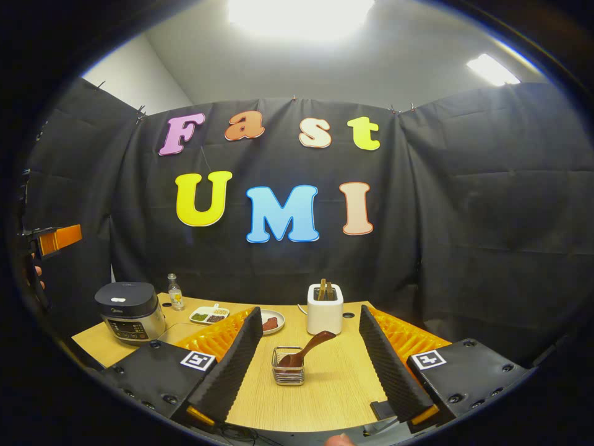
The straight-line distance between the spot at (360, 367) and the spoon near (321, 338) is 22.4 cm.
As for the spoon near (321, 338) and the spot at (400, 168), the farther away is the spot at (400, 168).
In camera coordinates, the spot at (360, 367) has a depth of 38.7 cm.
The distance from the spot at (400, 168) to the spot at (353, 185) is 34.1 cm.
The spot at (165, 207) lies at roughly 94.3 cm from the camera.
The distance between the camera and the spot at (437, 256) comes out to 83.7 cm.
